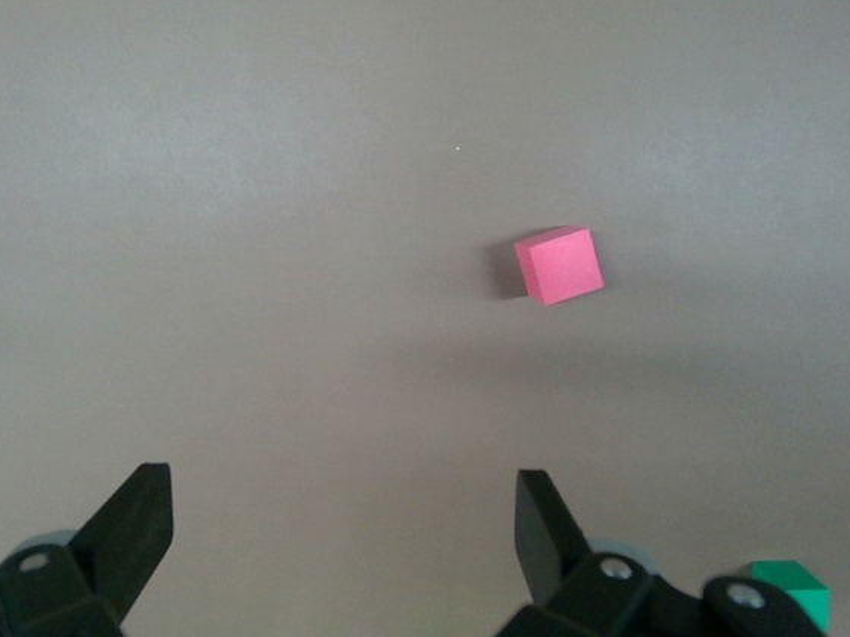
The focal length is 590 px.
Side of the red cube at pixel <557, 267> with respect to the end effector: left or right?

right

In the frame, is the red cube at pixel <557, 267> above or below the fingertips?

above

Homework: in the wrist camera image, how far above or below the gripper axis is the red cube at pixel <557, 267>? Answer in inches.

up by 1.6 in

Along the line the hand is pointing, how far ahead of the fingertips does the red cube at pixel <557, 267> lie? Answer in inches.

15.6 in

